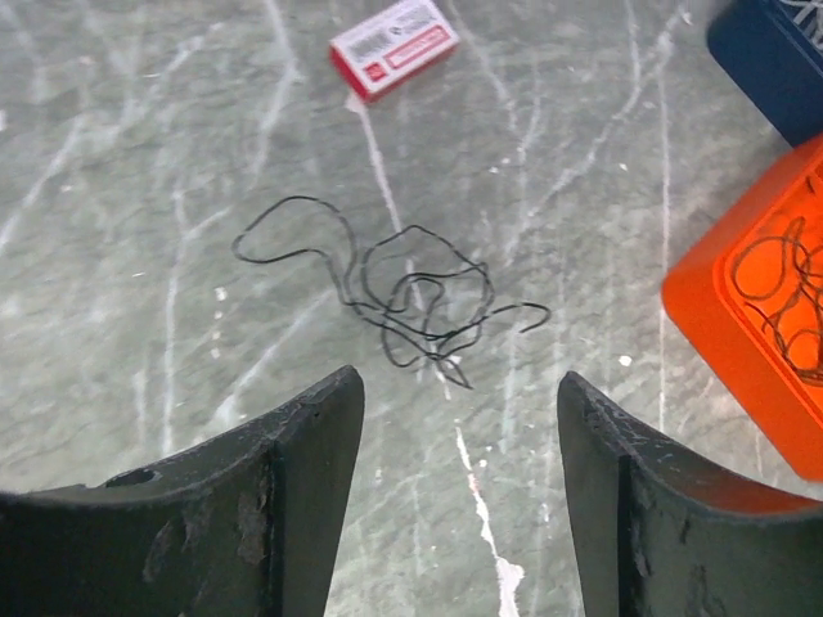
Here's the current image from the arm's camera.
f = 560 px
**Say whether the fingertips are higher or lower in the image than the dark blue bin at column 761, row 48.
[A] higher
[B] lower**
[B] lower

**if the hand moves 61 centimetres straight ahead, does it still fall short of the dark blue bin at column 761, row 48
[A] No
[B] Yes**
[A] No

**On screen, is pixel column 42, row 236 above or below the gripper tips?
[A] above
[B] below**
[A] above

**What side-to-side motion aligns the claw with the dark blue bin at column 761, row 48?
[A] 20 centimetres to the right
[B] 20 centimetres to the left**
[A] 20 centimetres to the right

